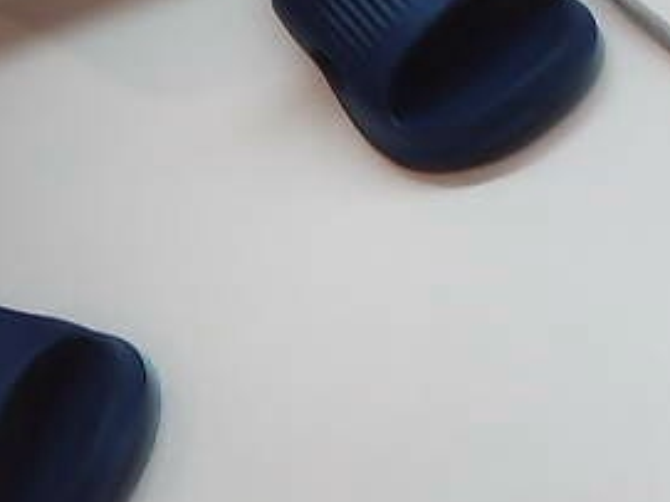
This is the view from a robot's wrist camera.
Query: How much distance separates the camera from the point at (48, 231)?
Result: 68.2cm
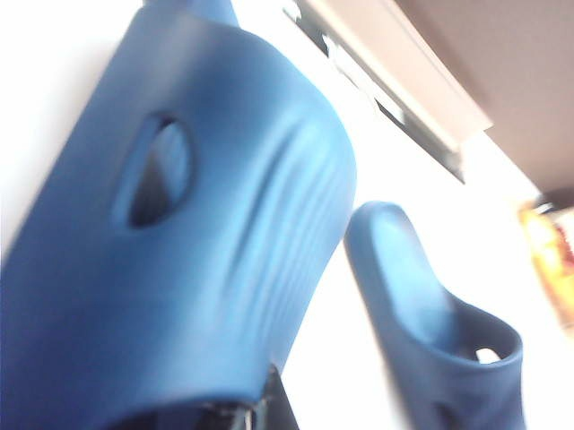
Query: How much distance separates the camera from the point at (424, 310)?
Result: 34.7cm
